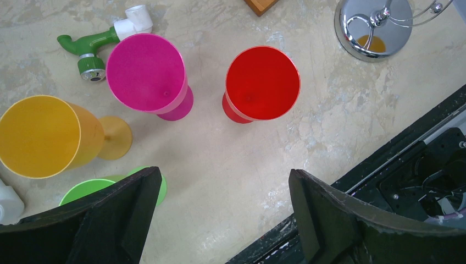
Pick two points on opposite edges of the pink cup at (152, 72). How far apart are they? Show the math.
Actual span ≈ 8.8 cm
Edges: (140, 110), (164, 39)
Span in the image = sqrt((164 - 140)^2 + (110 - 39)^2) = 75 px
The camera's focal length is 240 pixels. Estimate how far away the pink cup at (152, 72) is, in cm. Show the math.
Distance from the camera = focal length * actual span / span in the image = 240 * 8.8 / 75 = 28.2 cm
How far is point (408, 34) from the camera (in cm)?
44.0
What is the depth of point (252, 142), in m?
0.426
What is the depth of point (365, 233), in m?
0.064
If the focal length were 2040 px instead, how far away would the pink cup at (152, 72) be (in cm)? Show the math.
Distance from the camera = focal length * actual span / span in the image = 2040 * 8.8 / 75 = 239.4 cm
